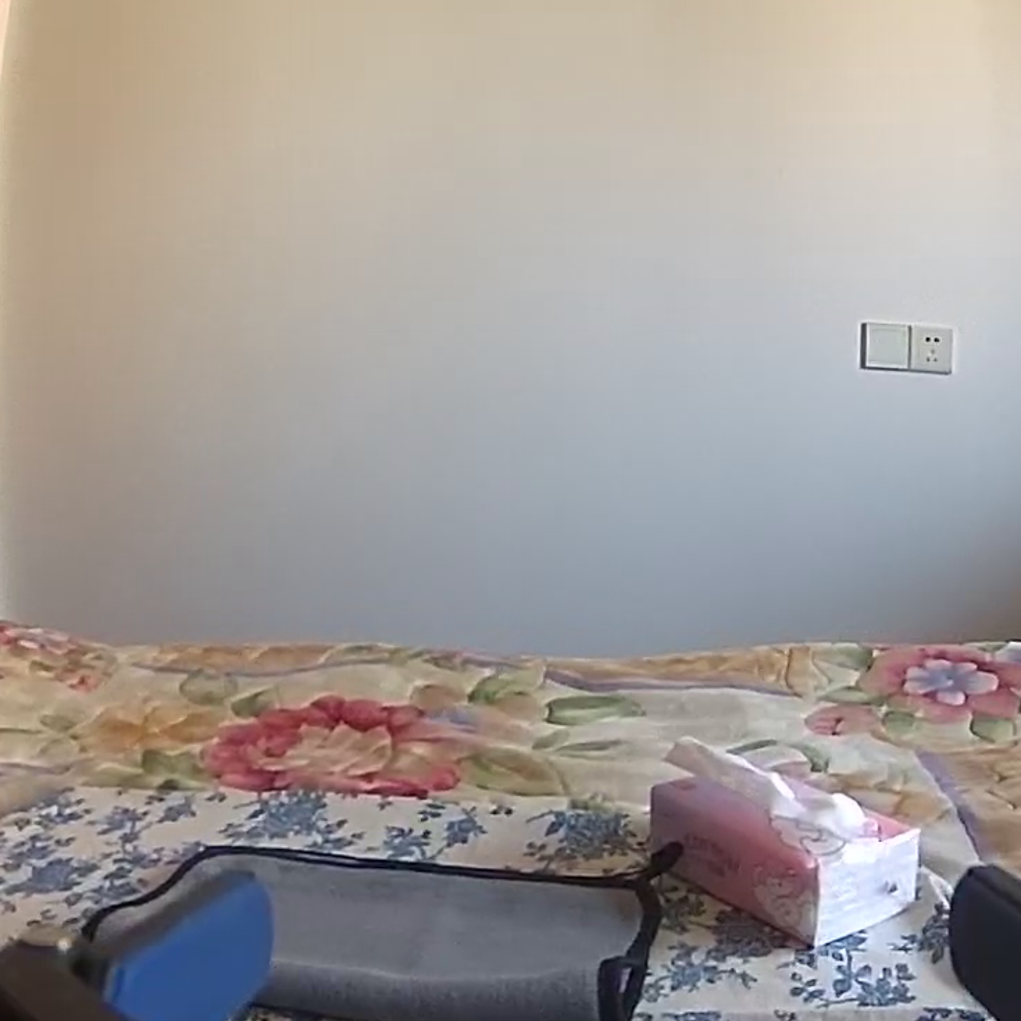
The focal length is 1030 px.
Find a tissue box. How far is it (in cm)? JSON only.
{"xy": [821, 886], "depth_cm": 56.3}
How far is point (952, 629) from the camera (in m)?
1.928
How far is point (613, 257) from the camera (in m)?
1.834
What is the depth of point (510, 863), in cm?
69.2
